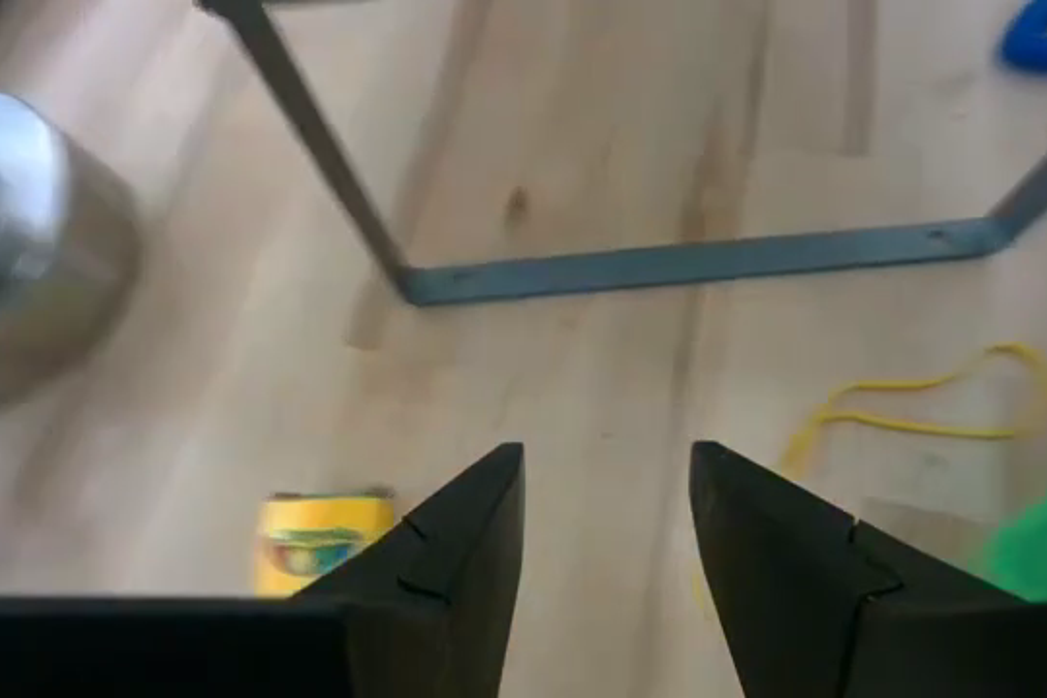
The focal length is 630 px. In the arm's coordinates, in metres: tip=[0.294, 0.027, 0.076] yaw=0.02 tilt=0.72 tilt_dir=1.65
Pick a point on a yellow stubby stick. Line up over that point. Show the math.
Yellow stubby stick: at (322, 538)
Going straight down, the gripper lands at: (605, 524)
Error right in the image: about -0.085 m
Error up in the image: about -0.004 m
Image right, in the arm's axes = (cos(yaw), sin(yaw)) = (cos(0.02), sin(0.02)) = (1.000, 0.020)
Image up, in the arm's axes = (-sin(yaw), cos(yaw)) = (-0.020, 1.000)
Move = error right * image right + error up * image up = -0.085 * (1.000, 0.020) + (-0.004) * (-0.020, 1.000) = (-0.085, -0.006) m
Goal = tip + move = (0.294, 0.027) + (-0.085, -0.006) = (0.209, 0.021) m
Distance to move = sqrt((-0.085)^2 + (-0.006)^2) = 0.085 m
Lined up already (within 0.02 m)? 0.085 >= 0.02, so no
